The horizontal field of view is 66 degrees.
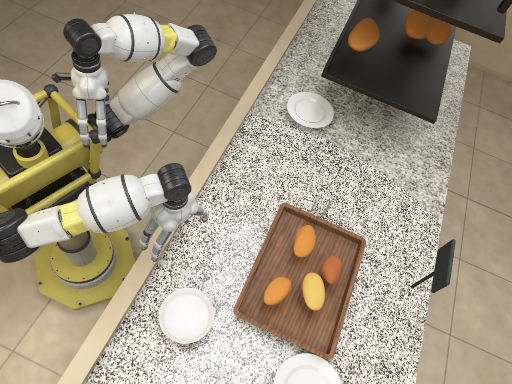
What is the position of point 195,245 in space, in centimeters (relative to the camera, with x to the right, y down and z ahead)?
(-25.1, 22.2, 163.3)

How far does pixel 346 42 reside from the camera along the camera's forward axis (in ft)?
6.429

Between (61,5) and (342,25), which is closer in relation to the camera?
(342,25)

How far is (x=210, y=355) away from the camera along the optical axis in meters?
1.424

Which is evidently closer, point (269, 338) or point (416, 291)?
point (269, 338)

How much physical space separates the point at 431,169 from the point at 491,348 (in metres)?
1.452

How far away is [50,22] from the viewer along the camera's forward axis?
11.623 feet

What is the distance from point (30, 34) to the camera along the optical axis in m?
3.427

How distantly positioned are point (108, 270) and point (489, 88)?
4047 millimetres

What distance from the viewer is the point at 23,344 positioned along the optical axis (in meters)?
2.198

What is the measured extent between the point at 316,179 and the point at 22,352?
1.869 m

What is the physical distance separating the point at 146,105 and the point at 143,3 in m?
2.821

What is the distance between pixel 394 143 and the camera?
211.9 centimetres

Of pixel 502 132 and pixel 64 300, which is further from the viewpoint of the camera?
pixel 502 132

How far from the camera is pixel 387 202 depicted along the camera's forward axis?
75.11 inches

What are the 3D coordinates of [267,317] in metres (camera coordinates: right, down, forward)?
(0.045, 0.486, 1.522)

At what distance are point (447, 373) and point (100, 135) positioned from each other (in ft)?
8.162

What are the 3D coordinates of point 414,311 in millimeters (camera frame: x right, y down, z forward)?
(661, 498, 1640)

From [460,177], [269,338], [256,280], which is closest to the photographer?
[269,338]

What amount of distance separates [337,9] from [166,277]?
214.9cm

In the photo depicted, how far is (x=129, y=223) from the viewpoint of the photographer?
110.4cm

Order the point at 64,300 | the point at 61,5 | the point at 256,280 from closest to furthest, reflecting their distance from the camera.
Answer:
the point at 256,280
the point at 64,300
the point at 61,5

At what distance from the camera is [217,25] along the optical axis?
3.901 metres
